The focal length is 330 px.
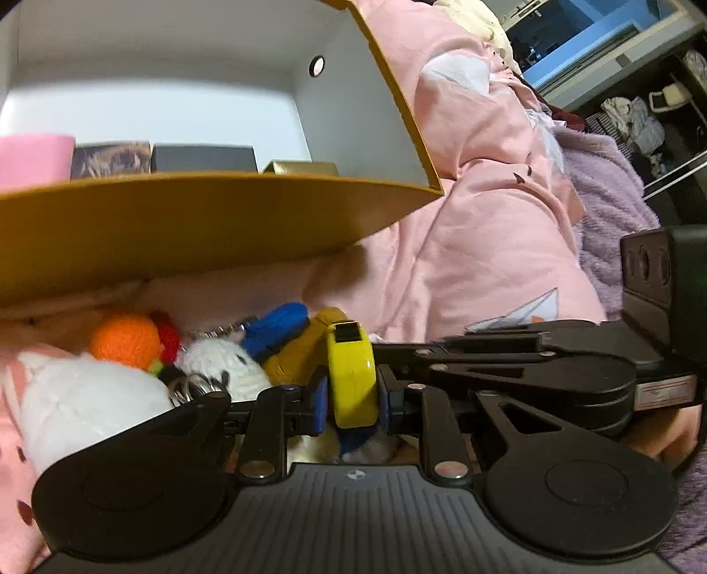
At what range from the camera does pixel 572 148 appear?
469 millimetres

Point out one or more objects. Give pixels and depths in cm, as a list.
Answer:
- yellow tape measure [351,380]: 13.3 cm
- box [221,230]: 14.9 cm
- small boxes [203,159]: 18.8 cm

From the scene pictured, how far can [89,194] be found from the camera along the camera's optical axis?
0.08 meters

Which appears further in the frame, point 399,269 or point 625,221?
point 625,221

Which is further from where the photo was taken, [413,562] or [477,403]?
[477,403]

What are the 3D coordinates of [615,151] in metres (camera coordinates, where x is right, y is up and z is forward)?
(0.501, 0.271, 0.434)

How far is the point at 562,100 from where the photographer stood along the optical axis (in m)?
1.54

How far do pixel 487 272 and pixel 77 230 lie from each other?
259 mm

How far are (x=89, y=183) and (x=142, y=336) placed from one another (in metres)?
0.09

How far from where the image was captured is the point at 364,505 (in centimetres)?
4.9

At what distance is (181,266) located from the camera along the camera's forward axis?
0.578 ft

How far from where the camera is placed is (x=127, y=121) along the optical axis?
0.18 meters

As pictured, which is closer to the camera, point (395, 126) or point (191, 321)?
point (191, 321)

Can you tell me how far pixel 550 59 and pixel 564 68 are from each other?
0.863 ft

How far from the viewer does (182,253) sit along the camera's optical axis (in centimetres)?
15.8

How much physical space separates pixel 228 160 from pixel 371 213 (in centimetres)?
10.5

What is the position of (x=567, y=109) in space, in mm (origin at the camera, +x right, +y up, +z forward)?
(1388, 1194, 1545)

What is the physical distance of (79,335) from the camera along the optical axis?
136mm
